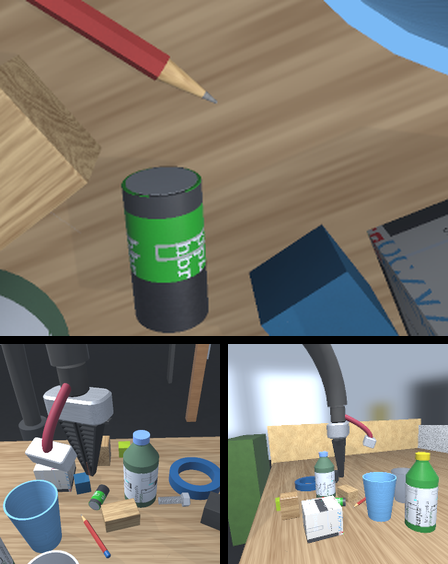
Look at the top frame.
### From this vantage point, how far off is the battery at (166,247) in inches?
about 6.8 inches

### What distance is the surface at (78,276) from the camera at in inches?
about 8.1 inches

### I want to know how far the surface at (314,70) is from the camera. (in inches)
about 7.3 inches

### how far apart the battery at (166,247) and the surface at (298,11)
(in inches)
about 3.3 inches

